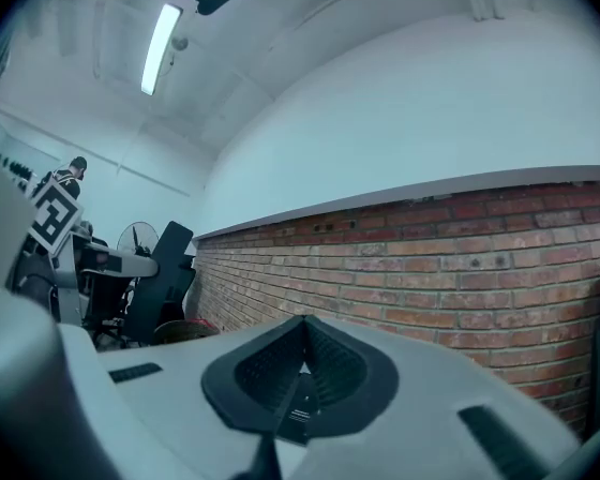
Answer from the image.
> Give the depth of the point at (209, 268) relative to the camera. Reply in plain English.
The depth is 1.7 meters.
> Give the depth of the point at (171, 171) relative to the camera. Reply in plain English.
The depth is 2.2 meters.
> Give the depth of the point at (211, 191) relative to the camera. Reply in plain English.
The depth is 2.1 meters.
